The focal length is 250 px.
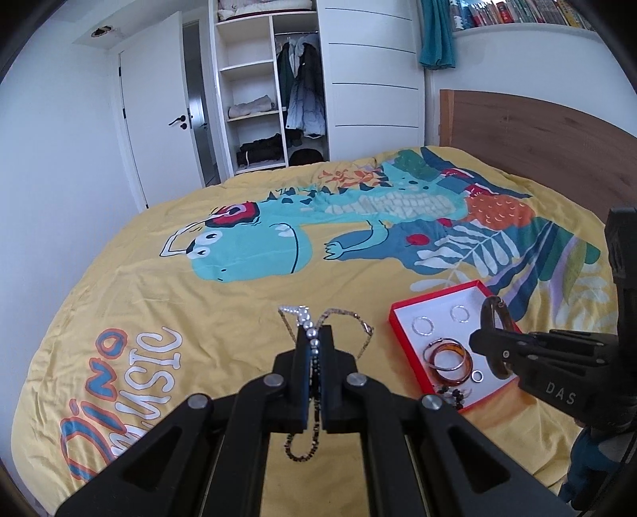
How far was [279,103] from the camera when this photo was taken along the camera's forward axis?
1.302 metres

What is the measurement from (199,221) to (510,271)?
96.7 cm

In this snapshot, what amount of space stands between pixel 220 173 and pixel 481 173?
1886 millimetres

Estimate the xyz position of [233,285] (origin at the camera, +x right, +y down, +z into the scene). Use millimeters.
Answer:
(-176, 38, 505)

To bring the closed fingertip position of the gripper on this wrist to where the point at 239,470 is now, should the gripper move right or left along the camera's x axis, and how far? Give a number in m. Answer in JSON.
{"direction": "left", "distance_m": 0.018}

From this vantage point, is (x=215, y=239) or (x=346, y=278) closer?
(x=346, y=278)

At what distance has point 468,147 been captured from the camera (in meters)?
1.097

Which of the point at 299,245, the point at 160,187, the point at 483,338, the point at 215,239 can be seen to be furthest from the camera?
the point at 160,187

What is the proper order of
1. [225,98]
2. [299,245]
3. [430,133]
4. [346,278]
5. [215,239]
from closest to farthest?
[346,278], [299,245], [215,239], [225,98], [430,133]

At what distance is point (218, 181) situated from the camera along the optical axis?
74.42 inches

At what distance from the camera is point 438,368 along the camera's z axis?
0.302 metres

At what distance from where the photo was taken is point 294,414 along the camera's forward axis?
0.225 ft

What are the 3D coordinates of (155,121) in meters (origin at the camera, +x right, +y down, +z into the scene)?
(-1.291, -1.183, 1.396)

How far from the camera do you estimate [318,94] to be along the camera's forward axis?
1.291 metres

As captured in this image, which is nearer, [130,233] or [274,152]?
[130,233]

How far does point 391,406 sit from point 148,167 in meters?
2.407

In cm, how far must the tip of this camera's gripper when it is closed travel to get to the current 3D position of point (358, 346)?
26.3

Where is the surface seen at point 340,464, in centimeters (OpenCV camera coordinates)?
(3.0, 23.5, 22.1)

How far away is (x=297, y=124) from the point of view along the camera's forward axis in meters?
1.385

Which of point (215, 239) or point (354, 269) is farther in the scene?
point (215, 239)

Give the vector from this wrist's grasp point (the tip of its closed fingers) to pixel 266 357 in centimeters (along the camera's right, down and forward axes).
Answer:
(-7.6, 10.8, 23.5)

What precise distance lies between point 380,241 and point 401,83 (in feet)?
4.731

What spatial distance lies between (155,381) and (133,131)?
228.5cm

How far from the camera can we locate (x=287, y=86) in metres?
1.275

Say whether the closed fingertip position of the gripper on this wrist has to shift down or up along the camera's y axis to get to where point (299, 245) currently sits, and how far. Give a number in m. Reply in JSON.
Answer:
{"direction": "up", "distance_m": 0.091}

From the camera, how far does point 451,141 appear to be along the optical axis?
3.991 feet

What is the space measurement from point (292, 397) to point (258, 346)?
0.332 meters
